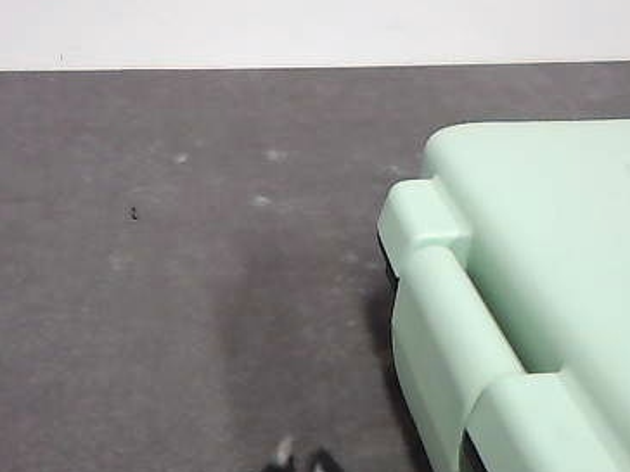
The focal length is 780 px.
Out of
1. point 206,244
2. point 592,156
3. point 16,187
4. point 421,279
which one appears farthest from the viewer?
point 16,187

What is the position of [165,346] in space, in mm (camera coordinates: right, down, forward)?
(-66, 49, 344)

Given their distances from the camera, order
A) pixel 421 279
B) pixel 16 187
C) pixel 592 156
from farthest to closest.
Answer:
pixel 16 187 > pixel 592 156 > pixel 421 279

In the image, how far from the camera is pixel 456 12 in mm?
722

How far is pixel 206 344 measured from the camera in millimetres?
347

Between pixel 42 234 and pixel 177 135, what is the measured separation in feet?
0.524

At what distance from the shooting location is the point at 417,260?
27.7cm

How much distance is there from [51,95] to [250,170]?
0.208 metres

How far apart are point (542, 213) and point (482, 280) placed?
33mm

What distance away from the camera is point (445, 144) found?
0.333m

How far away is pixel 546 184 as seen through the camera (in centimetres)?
29.8

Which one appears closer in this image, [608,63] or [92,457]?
[92,457]

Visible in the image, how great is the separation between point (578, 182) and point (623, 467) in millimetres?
144

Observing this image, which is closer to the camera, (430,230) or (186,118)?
(430,230)

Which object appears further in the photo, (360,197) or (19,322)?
(360,197)

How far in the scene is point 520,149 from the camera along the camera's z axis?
32.6 centimetres

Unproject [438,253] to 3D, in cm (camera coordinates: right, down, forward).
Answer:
(4.3, 0.6, 27.7)

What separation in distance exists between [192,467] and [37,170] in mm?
286

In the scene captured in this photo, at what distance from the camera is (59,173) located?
0.498m

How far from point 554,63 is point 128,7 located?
38.9cm

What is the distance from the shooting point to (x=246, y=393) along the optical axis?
319mm

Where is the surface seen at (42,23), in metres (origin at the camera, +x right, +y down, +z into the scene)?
(-0.226, -0.176, 0.665)

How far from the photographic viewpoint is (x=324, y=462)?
109 millimetres
